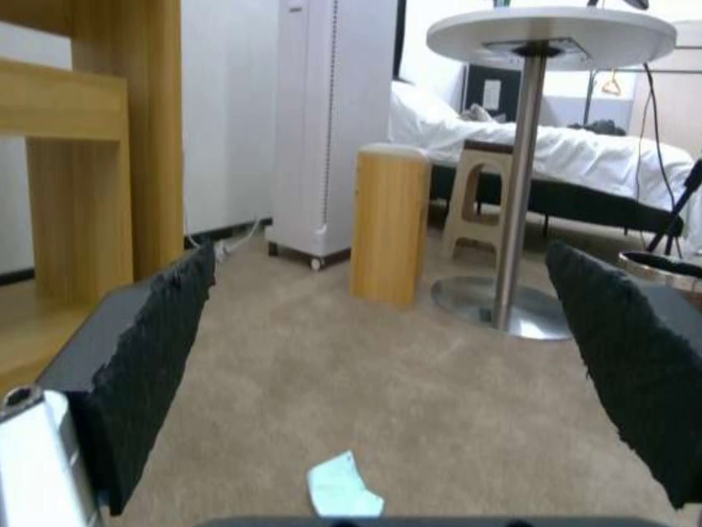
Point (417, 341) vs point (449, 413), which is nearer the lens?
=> point (449, 413)
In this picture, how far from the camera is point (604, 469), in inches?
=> 29.9
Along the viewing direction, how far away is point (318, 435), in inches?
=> 30.4
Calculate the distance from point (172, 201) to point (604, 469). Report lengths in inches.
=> 38.9
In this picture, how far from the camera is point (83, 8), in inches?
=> 37.2
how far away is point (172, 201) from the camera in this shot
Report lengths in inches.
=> 35.3
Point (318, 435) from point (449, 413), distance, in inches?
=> 11.7
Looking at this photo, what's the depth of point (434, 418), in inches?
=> 33.6
